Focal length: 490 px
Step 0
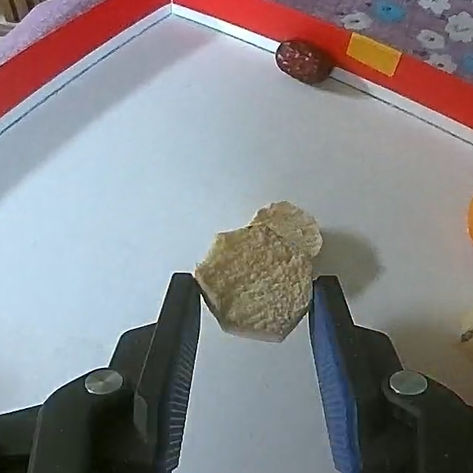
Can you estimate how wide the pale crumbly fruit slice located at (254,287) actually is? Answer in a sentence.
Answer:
That'd be about 2.7 centimeters.
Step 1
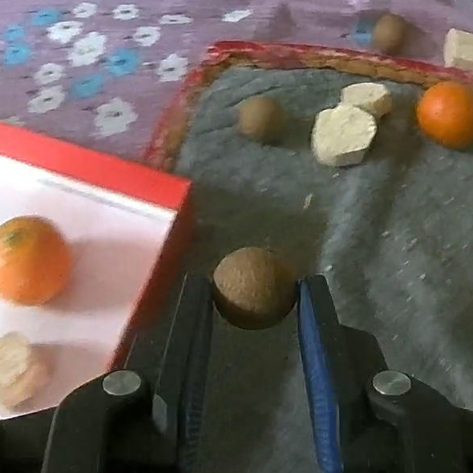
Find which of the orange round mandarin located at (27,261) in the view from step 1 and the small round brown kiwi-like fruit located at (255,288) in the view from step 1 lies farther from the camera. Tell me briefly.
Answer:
the orange round mandarin
